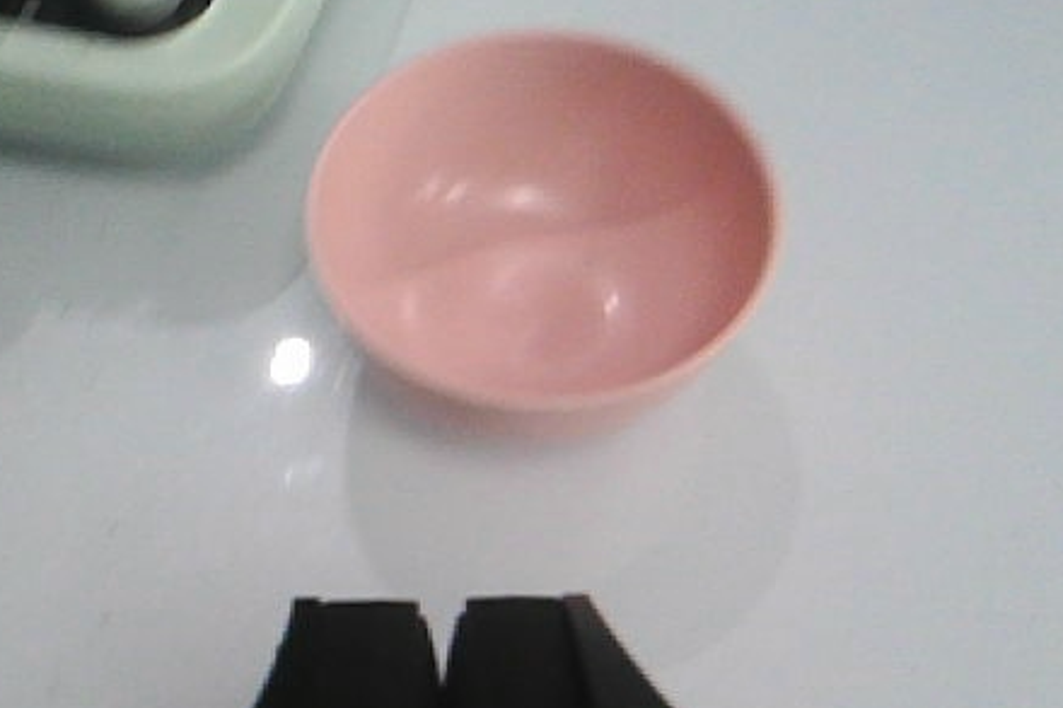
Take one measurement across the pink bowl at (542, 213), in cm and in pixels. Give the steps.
Real size ~ 13.8 cm
Opposite edges: (308, 223), (776, 223)
Apparent size = 776 - 308 = 468 px
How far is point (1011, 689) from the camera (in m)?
0.32
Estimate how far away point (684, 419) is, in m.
0.37
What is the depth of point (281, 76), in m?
0.40
